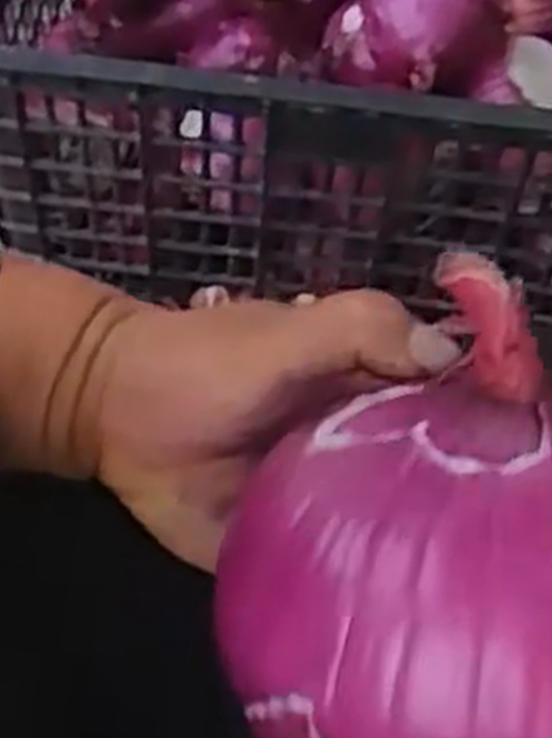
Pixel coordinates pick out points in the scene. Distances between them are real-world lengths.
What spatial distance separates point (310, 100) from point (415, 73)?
4.74 inches

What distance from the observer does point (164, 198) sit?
805mm

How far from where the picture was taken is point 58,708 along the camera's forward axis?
1.217 ft

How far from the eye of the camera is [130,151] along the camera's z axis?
0.78 m

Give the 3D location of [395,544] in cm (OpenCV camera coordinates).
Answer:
(2.6, 3.8, 26.9)

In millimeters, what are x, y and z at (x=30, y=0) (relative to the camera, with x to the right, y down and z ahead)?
(-184, -276, 907)

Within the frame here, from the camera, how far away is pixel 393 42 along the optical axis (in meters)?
0.80

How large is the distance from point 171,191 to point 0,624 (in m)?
0.47

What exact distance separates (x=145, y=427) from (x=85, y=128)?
453mm

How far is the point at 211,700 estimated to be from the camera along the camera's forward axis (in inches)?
14.51

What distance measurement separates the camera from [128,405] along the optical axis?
0.34m

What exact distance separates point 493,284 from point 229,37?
0.63m

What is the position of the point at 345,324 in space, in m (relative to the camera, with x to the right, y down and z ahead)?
(0.018, -0.012, 0.322)

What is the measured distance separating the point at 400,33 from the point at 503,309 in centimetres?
54.8

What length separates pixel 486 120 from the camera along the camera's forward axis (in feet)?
2.26

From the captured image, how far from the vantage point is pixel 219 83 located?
68.8 centimetres

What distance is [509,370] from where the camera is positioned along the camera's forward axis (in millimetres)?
292
